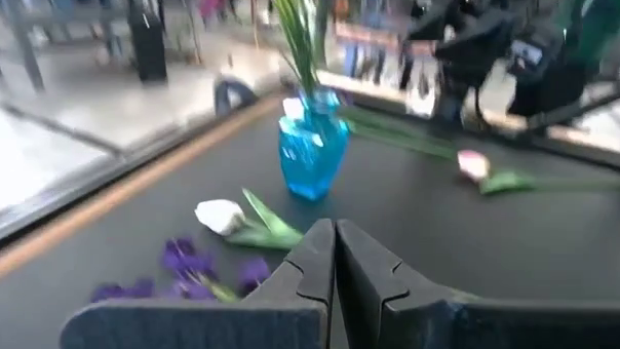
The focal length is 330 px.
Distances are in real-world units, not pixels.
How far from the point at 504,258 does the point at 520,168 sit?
256 millimetres

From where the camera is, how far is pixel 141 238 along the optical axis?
0.349 metres

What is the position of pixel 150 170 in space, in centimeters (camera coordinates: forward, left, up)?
(45.2, 21.9, 0.5)

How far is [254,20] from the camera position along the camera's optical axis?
502.9 cm

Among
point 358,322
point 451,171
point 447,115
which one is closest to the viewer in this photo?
point 358,322

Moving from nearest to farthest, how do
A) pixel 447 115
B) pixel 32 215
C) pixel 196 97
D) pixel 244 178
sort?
pixel 32 215, pixel 244 178, pixel 447 115, pixel 196 97

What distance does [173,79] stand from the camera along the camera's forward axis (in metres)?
3.342

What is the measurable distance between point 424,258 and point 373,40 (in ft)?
5.187

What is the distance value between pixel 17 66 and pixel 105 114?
1420 mm

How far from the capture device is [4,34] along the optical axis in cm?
291.3

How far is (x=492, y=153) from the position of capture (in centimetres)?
60.5

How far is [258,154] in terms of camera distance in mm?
519

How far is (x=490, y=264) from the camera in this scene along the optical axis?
368mm

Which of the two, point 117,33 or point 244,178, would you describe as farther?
point 117,33

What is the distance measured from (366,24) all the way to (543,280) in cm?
183.2

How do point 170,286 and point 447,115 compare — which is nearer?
point 170,286

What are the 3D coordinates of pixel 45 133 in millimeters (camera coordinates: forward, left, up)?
(2207, 1789, 275)

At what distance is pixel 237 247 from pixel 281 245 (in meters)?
0.047

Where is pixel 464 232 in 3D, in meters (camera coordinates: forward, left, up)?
(0.410, -0.191, -0.072)

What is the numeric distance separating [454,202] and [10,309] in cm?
49.4

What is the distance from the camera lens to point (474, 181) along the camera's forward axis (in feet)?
1.697

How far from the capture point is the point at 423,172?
0.523m

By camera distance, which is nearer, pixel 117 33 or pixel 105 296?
pixel 105 296
